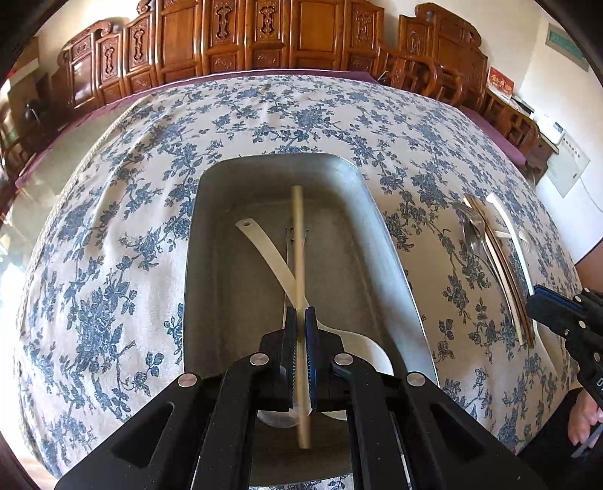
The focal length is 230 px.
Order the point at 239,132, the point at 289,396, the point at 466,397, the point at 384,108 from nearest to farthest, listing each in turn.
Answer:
the point at 289,396 → the point at 466,397 → the point at 239,132 → the point at 384,108

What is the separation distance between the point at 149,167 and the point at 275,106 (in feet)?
0.757

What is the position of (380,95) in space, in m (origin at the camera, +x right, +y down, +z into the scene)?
(0.191, -0.390, 0.438)

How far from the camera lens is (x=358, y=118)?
339 mm

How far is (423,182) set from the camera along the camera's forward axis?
0.843 feet

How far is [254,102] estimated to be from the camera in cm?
34.8

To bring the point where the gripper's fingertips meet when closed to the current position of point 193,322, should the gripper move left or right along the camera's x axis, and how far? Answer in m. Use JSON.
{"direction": "left", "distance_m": 0.058}

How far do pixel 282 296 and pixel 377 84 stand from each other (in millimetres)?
643

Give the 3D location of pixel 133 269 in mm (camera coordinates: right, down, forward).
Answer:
(-149, 11, 167)

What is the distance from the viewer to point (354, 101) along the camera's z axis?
1.266ft

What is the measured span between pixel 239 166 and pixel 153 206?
0.115 m

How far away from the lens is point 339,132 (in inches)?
11.58

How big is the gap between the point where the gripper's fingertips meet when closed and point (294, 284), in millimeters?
23

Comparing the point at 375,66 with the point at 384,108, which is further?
the point at 375,66

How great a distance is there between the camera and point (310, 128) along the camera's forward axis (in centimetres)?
29.6

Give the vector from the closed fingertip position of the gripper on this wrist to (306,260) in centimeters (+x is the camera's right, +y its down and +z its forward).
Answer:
(0.4, -3.2, 5.3)

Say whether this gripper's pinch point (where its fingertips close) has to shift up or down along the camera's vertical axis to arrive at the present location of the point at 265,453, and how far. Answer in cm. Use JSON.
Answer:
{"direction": "down", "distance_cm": 9.1}

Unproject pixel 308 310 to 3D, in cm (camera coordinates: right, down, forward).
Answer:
(0.3, 2.8, 11.7)

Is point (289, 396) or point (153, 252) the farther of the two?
point (153, 252)

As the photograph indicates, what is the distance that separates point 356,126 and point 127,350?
407 mm

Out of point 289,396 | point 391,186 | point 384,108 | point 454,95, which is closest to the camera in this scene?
point 289,396

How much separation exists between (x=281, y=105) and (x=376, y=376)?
0.412 m

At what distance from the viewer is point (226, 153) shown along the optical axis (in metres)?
0.256

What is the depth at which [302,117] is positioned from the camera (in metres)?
0.319

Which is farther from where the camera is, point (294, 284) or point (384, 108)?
point (384, 108)

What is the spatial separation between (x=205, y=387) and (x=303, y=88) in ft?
1.738

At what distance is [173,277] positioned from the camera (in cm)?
16.8
